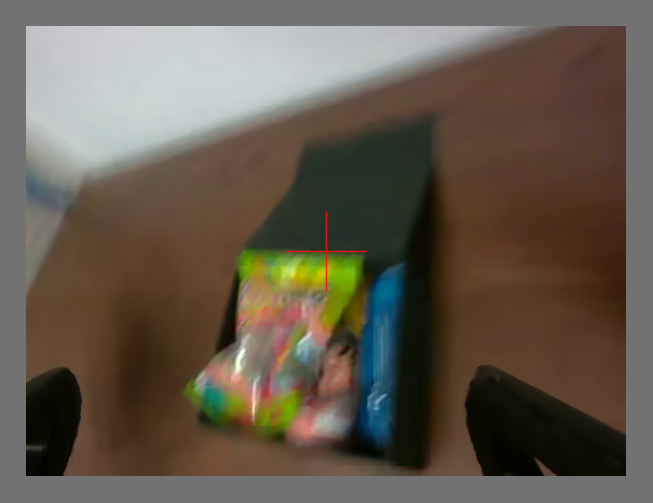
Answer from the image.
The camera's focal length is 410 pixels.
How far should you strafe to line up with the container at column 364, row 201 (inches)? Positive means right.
4.2
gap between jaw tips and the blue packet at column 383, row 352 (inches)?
11.1
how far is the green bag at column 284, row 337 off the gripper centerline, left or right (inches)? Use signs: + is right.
0.5
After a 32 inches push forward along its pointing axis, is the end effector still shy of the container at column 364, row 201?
No.
